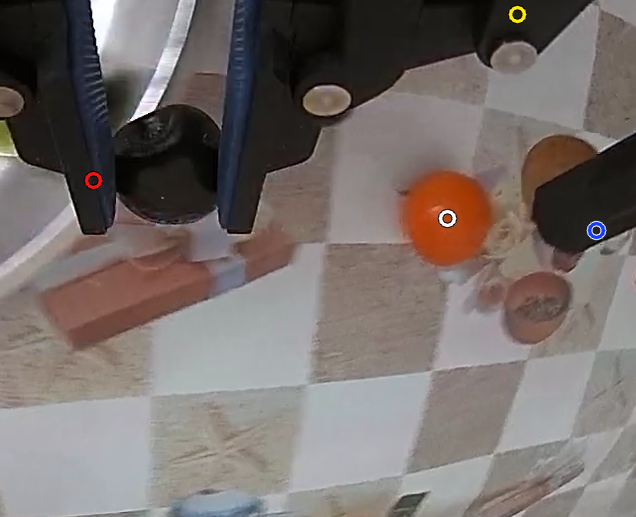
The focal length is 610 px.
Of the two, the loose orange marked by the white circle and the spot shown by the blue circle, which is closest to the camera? spot shown by the blue circle
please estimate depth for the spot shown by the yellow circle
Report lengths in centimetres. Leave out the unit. 7
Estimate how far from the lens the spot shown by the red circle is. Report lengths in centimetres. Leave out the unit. 10
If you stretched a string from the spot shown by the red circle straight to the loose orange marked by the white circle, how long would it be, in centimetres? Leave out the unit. 15
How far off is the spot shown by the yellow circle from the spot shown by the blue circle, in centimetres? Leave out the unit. 7
